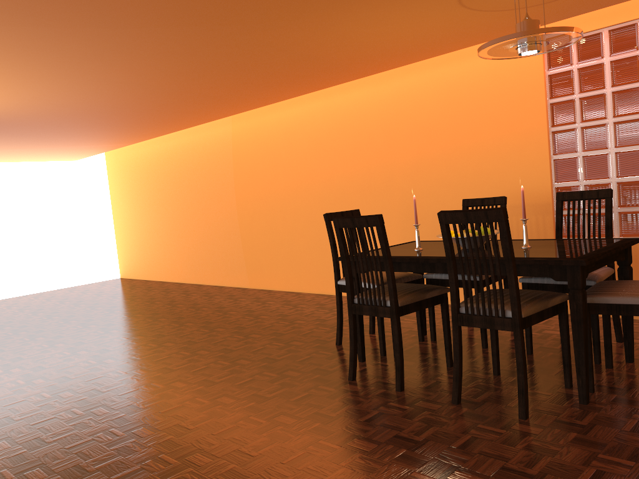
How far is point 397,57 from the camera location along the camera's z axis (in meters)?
3.43

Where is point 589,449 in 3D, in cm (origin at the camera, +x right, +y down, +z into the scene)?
(88, 69, 180)

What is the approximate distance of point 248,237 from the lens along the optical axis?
229 inches

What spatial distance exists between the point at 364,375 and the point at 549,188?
70.4 inches

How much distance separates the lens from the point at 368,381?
8.71 ft

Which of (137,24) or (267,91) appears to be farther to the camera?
(267,91)

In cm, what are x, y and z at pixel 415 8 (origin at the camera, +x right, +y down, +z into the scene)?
(44, -106, 253)

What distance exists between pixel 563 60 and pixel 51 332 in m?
4.33

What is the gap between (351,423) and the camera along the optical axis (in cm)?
219

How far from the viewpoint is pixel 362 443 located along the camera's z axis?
201 centimetres

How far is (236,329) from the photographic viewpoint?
4023 millimetres

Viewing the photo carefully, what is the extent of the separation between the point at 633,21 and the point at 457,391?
236 cm

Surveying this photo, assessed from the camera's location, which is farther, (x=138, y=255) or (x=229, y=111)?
(x=138, y=255)

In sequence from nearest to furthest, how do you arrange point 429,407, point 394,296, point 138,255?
point 429,407 → point 394,296 → point 138,255

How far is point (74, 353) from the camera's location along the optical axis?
3766mm

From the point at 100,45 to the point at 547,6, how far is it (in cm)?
216

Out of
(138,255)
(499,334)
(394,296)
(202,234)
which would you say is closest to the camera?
(394,296)

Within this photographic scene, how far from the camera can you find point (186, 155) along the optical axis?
6437mm

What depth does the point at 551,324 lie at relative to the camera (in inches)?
131

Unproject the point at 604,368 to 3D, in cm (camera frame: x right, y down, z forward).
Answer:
(130, 59, 252)

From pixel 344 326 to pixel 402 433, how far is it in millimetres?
1757

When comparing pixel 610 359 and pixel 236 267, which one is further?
pixel 236 267

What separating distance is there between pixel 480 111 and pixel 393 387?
7.03 feet
